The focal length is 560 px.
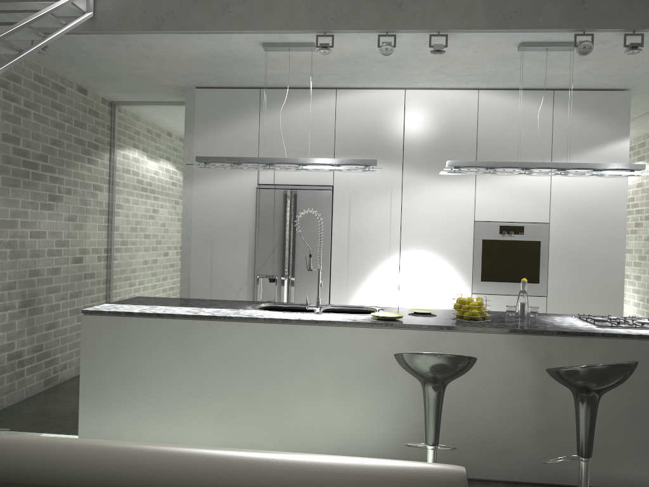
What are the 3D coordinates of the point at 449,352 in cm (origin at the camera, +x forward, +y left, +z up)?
(357, -79, -69)

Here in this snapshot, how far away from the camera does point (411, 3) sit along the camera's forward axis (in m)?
3.97

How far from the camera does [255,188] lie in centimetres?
561

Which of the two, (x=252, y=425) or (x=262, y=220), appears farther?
(x=262, y=220)

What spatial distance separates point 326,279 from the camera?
5.51 metres

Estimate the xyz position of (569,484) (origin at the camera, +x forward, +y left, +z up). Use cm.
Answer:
(350, -153, -150)

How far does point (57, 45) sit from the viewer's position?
4.53m

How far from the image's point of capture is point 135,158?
21.0ft

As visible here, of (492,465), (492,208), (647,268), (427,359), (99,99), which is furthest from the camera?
(647,268)

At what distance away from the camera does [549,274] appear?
5347 mm

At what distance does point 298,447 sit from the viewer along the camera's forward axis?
3.66 meters

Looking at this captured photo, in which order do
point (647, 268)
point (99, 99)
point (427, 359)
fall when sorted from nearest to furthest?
point (427, 359), point (99, 99), point (647, 268)

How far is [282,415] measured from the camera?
3.68 m

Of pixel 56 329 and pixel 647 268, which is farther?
pixel 647 268

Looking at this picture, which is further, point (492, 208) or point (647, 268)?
point (647, 268)

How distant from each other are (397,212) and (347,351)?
218cm

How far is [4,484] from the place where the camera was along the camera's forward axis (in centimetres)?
205

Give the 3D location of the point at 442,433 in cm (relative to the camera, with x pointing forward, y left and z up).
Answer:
(358, -75, -121)

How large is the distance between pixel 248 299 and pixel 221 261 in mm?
467

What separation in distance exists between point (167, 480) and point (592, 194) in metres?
4.71

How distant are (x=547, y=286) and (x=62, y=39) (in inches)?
186

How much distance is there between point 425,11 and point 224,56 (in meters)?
1.71

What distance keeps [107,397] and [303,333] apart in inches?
55.5
